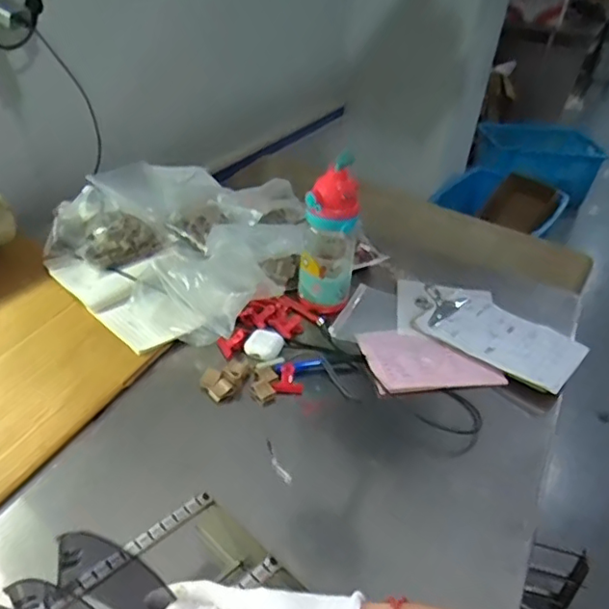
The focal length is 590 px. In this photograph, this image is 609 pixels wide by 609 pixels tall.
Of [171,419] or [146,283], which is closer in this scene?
[171,419]

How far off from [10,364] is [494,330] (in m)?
0.638

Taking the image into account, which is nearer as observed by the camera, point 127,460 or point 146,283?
point 127,460

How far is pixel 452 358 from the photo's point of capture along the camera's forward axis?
2.624ft

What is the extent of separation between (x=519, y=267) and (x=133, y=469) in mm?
1248

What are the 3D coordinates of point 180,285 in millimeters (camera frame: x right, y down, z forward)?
(-162, -25, 776)

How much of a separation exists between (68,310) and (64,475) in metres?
0.248

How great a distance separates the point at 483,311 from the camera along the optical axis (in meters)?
0.886

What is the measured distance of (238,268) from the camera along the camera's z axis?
0.873 meters

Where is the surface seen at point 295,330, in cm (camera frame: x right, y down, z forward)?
(-1.3, 3.5, 81.4)

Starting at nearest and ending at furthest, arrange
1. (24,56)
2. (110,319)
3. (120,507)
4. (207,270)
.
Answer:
(120,507) < (110,319) < (207,270) < (24,56)

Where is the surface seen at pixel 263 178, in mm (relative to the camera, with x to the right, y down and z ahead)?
(-129, -397, 1877)

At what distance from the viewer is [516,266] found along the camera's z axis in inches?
63.27

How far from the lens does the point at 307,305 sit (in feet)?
2.799

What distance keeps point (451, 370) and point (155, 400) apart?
1.244ft

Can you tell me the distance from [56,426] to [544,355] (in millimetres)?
611

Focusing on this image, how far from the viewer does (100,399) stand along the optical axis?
677 millimetres

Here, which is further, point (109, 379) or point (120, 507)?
point (109, 379)

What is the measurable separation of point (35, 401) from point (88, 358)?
8.3cm

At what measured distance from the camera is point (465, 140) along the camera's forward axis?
8.779ft

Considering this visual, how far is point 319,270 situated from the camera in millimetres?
814

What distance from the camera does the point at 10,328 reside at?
0.746 metres

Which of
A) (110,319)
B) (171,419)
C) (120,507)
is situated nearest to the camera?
(120,507)
